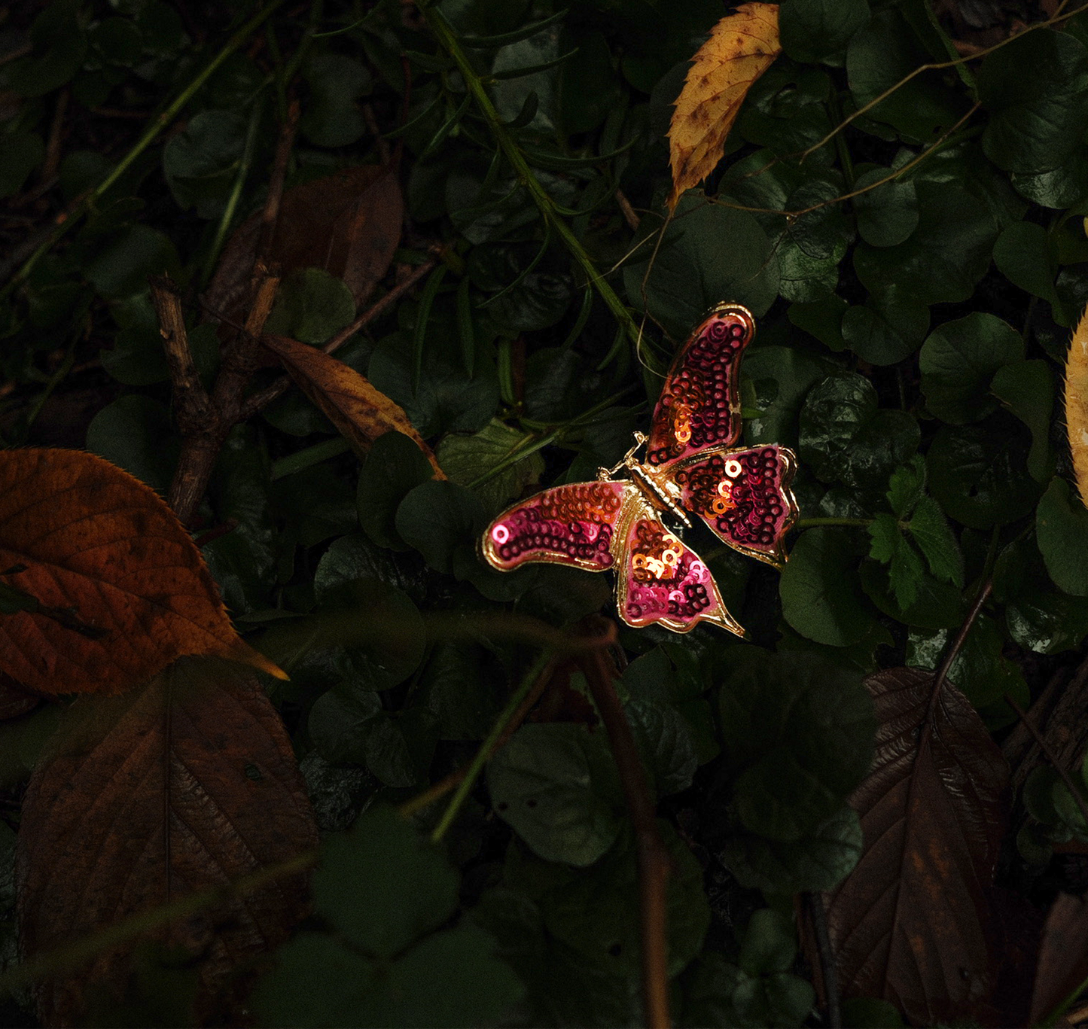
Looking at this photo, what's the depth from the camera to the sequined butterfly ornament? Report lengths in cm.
24.0 cm
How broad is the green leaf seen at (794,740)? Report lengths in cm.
3.2 cm
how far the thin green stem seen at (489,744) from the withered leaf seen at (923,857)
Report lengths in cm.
8.5 cm
